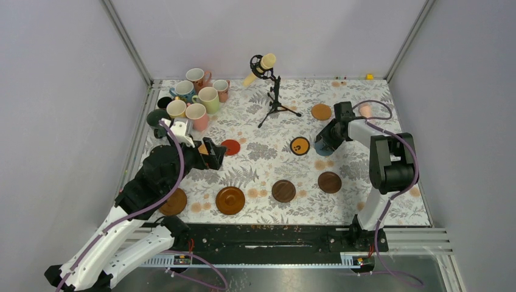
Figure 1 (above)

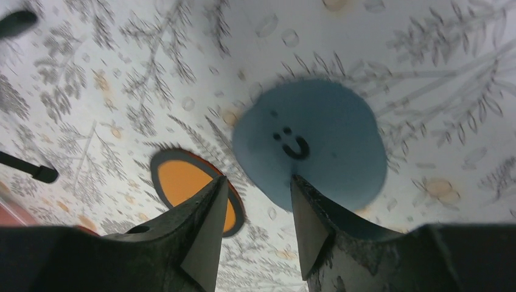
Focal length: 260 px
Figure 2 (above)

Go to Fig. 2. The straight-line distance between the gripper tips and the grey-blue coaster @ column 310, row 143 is 4 centimeters.
